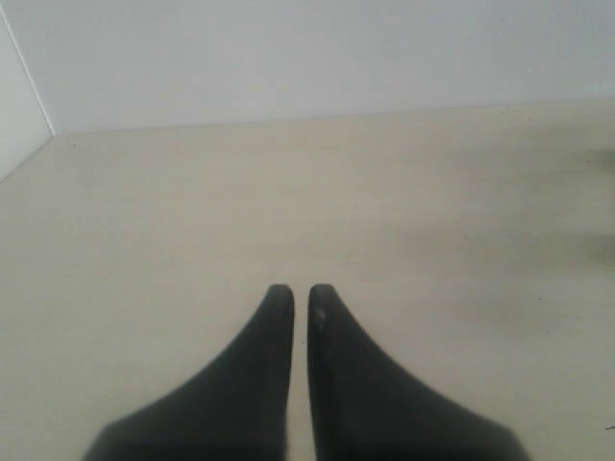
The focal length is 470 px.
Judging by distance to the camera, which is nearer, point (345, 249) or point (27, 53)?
point (345, 249)

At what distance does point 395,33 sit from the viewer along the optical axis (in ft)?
1.95

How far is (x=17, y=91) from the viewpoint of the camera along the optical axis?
0.62 meters

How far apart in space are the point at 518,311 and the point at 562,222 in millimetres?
124

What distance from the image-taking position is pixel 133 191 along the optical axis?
21.15 inches

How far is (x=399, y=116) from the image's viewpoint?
0.64 meters

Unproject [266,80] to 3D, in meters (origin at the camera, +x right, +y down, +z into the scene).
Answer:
(-0.052, -0.173, 0.634)

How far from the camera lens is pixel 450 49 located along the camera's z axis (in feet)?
1.97

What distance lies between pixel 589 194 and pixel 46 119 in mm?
686

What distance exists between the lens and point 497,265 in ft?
1.24

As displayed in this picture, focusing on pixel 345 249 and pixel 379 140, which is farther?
pixel 379 140

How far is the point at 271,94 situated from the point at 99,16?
0.23m

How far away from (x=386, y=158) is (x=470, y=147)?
97mm

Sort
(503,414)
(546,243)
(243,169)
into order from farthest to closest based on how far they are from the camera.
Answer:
(243,169), (546,243), (503,414)

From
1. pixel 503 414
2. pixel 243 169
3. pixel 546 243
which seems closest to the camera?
pixel 503 414

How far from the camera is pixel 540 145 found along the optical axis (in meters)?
0.53

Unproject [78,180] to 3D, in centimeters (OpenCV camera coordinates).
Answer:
(-27.3, -3.5, 57.3)

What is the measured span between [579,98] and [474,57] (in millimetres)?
155

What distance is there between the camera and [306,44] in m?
0.61

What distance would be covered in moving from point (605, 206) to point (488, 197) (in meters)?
0.10

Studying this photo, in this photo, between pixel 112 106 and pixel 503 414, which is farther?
pixel 112 106

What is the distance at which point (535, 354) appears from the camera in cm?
30.5

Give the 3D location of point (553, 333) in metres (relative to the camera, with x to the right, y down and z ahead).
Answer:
(0.164, 0.083, 0.317)
